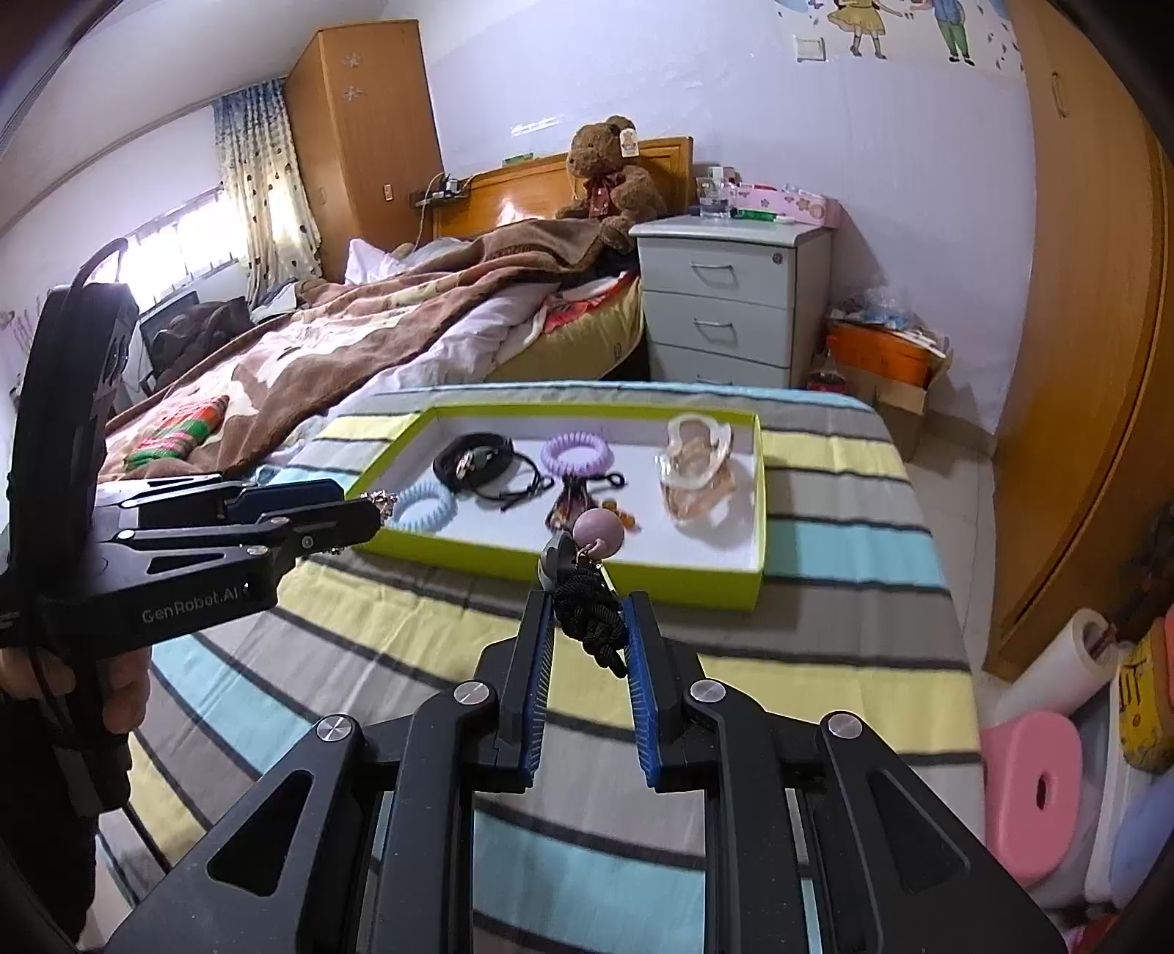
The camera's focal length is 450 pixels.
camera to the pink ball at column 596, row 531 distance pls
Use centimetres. 12.8 cm
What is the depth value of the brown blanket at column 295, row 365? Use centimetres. 80.1 cm
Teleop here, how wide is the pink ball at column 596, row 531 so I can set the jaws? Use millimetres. 15 mm
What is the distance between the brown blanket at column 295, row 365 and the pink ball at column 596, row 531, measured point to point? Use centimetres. 96.1 cm
